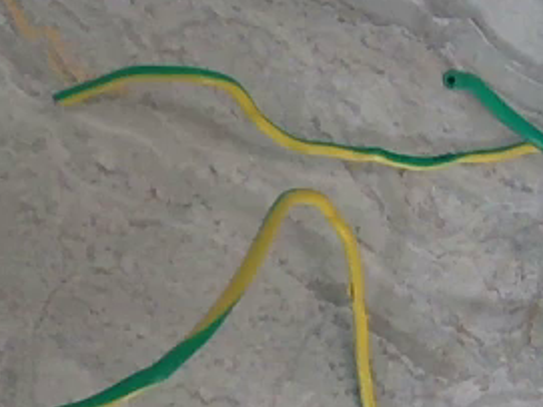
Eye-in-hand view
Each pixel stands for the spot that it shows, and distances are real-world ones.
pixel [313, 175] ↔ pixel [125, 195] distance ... 1.7 in.
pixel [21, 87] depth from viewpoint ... 6.2 in.
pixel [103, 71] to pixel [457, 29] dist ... 3.2 in.
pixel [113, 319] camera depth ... 6.4 in.
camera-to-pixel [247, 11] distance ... 6.8 in.
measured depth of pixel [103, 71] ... 6.4 in.
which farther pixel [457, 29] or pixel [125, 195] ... Pixel [457, 29].
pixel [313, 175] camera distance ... 7.0 in.
